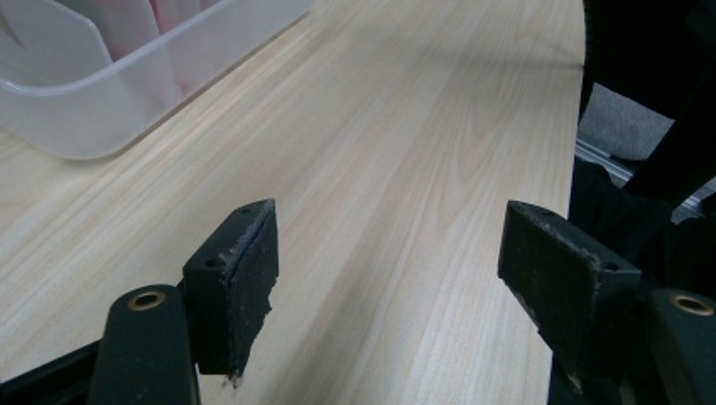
Comparing how far point (144, 48) and point (502, 34) are from the camera, the nearer is point (144, 48).
Between point (471, 44) and point (34, 247), the nearer to the camera turns out to be point (34, 247).
Looking through the camera, point (208, 149) is about 19 centimeters away.
The range from the camera to point (402, 304) is 17 centimeters.
The z-distance from the camera to point (44, 174) is 17 centimeters.
